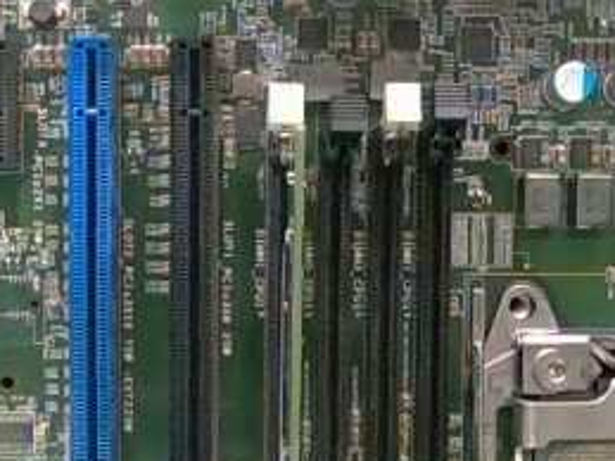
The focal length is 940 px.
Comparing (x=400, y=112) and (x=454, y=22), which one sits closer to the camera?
(x=400, y=112)

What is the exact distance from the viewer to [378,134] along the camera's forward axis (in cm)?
19.3

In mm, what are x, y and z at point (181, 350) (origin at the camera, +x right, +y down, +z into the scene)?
(-26, 25, 191)

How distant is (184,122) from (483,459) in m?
0.093

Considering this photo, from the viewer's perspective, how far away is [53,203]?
193 mm

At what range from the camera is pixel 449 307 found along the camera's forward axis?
19.7cm

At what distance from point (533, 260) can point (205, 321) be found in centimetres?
6.9

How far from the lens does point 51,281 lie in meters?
0.193

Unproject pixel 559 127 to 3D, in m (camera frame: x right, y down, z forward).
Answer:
(0.052, -0.021, 0.198)

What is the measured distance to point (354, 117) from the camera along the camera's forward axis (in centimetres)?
17.7

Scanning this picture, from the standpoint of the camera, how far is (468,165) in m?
0.197

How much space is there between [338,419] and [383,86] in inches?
2.72

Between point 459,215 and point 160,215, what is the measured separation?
0.204 feet

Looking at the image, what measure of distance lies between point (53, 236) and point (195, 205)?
0.031m

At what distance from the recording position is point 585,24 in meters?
0.199

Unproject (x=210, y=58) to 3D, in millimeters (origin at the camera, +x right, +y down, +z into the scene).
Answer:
(-20, -35, 190)

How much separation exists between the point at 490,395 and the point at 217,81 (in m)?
0.086

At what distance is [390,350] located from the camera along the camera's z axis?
7.68 inches

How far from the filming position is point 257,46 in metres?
0.196
